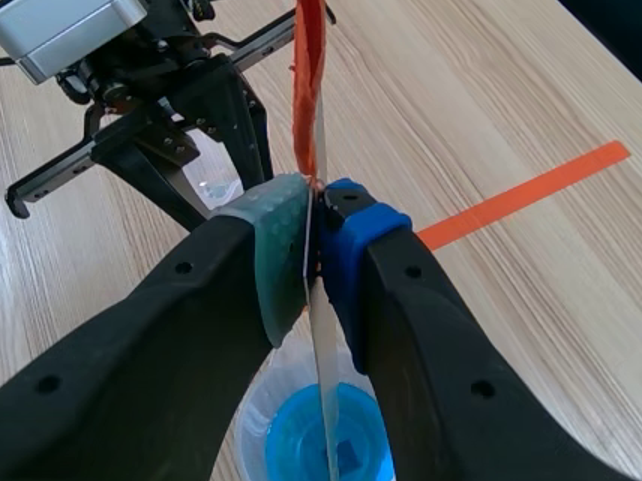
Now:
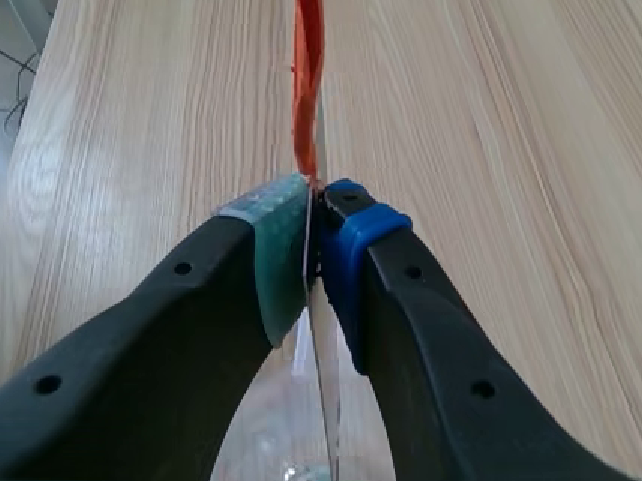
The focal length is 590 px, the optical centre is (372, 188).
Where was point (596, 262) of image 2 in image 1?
[362, 37]
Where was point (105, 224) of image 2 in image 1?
[29, 109]
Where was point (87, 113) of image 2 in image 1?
out of view
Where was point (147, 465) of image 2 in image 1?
on the gripper
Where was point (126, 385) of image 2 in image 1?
on the gripper
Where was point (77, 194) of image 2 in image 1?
out of view
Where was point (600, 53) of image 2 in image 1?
out of view
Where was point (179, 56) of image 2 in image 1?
out of view
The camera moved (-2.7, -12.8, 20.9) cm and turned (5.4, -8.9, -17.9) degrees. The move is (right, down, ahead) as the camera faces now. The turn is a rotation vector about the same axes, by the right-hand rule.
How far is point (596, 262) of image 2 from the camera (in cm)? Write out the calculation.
Match in image 1: (362, 37)
Lens distortion: small
With the camera's turn undone = (362, 37) rotated by (-5.4, 8.9, 17.9) degrees = (490, 111)
Shift in y = 111 - 262 = -151 px
Pixels from centre = 111 - 188 = -77 px
Depth = (focal length * move down - pixels from centre * move ahead) / shift = (590 * (-12.8) - (-77) * 20.9) / (-151) = (-7552 - (-1609.3)) / (-151) = -5942.7 / (-151) = 39.4 cm
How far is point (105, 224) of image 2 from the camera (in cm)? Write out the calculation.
Match in image 1: (29, 109)
Lens distortion: small
With the camera's turn undone = (29, 109) rotated by (-5.4, 8.9, 17.9) degrees = (173, 88)
Shift in y = 88 - 224 = -136 px
Pixels from centre = 88 - 188 = -100 px
Depth = (focal length * move down - pixels from centre * move ahead) / shift = (590 * (-12.8) - (-100) * 20.9) / (-136) = (-7552 - (-2090)) / (-136) = -5462 / (-136) = 40.2 cm
